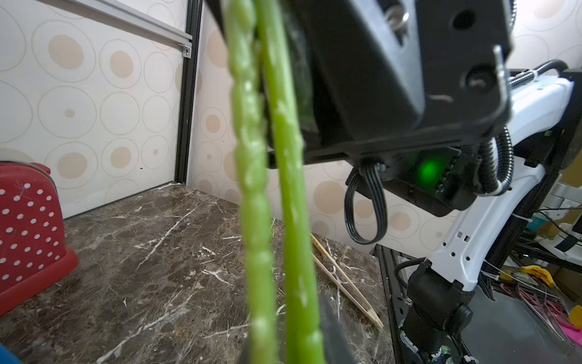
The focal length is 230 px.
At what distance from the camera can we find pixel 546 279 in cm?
72.4

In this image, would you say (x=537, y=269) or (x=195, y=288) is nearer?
(x=195, y=288)

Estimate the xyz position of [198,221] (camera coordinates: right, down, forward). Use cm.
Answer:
(-24.7, 9.8, 60.7)

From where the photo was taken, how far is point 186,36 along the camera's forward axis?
26.20 inches

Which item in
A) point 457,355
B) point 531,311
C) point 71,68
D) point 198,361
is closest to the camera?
point 198,361

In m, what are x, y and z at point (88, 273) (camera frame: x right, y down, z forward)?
(-0.349, 0.147, 0.395)

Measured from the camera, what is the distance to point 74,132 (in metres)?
0.506

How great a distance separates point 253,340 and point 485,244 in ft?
1.296

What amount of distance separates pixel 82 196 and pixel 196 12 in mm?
571

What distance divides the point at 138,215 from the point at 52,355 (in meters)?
0.322

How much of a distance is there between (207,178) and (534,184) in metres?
0.839

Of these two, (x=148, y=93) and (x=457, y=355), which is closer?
(x=457, y=355)

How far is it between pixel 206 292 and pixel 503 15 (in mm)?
475

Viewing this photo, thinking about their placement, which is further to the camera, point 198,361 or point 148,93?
point 148,93

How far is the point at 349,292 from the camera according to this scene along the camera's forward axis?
491mm

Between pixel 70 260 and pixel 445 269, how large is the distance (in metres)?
0.602

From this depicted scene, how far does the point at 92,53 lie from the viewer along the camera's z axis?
49.3 cm

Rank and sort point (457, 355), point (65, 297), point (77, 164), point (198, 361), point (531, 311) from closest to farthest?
1. point (198, 361)
2. point (65, 297)
3. point (457, 355)
4. point (77, 164)
5. point (531, 311)

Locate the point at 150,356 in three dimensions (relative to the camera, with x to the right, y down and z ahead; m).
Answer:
(-0.039, 0.046, 0.064)

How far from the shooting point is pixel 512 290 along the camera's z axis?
653 millimetres

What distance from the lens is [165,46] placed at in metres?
0.651

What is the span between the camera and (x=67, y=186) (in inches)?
20.64

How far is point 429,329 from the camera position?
0.359 metres
